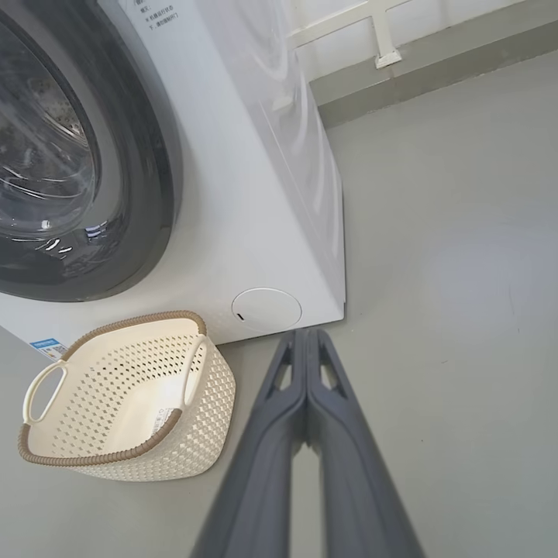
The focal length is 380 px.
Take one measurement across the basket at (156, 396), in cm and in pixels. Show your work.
Real size: about 30.9 cm
Endpoints: (25, 396), (233, 396)
Apparent size = 233 - 25 = 208 px
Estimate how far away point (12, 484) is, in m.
0.651
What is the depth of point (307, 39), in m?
1.009
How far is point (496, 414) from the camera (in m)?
0.418
